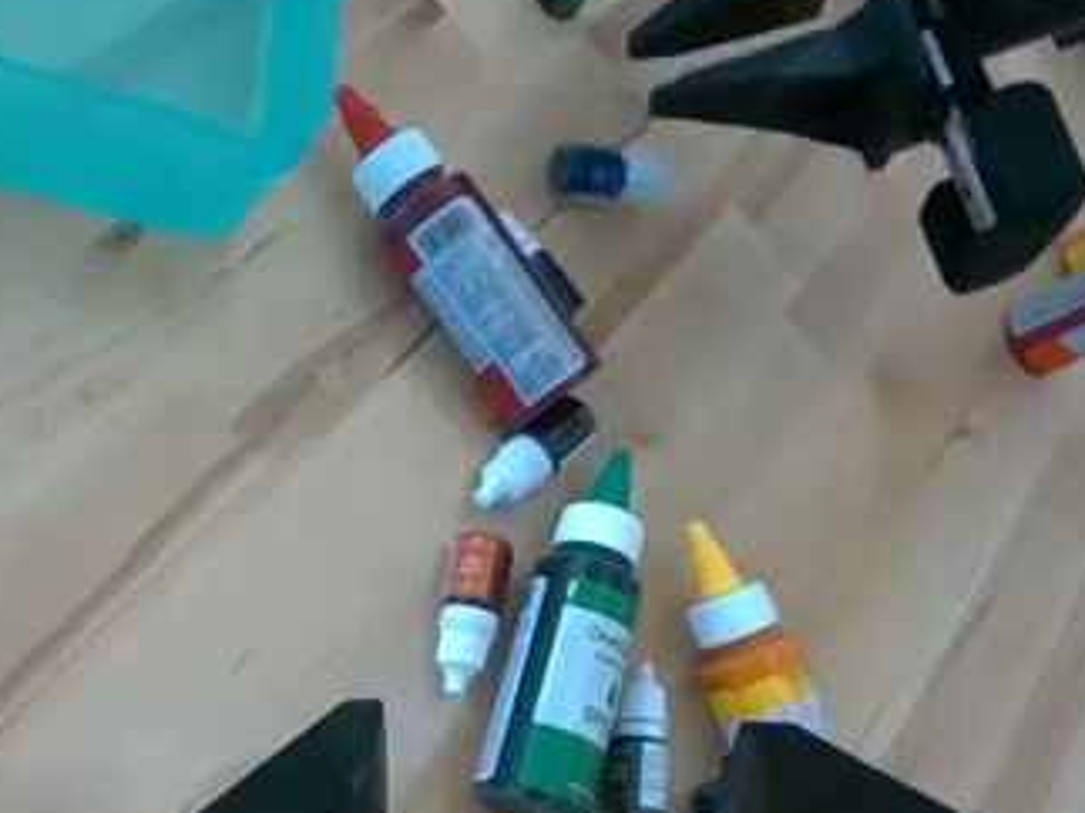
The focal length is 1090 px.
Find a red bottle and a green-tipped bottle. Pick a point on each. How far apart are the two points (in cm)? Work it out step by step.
Red bottle: pixel (455, 253), depth ~ 33.2 cm
Green-tipped bottle: pixel (539, 774), depth ~ 30.2 cm
Offset in the image plane ~ 15.5 cm
Depth offset = 33.2 - 30.2 = 3.0 cm
Total distance = sqrt(offset in the image plane**2 + depth offset**2) = sqrt(15.5**2 + 3.0**2) = 15.8 cm
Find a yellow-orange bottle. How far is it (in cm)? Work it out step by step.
Position in the image: (754, 673)
Edge pixels: (700, 658), (779, 619)
Size in the image = sqrt((779 - 700)**2 + (658 - 619)**2) = 88 px
Actual size ~ 2.8 cm
Depth = focal length * actual size / size in the image = 1090 * 2.8 / 88 = 34.7 cm
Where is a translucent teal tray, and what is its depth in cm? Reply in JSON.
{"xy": [52, 119], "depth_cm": 26.8}
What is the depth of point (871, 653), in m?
0.41
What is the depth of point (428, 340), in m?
0.36
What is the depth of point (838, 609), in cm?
40.3
